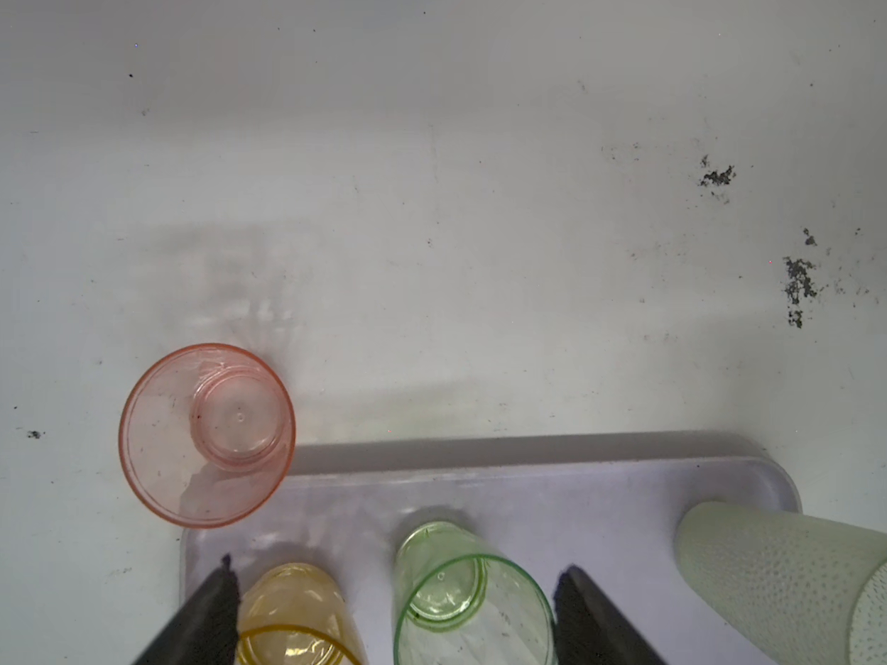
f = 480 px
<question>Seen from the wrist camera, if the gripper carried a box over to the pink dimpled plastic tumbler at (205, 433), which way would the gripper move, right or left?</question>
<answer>left</answer>
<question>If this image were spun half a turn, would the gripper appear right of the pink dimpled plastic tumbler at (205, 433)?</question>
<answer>no</answer>
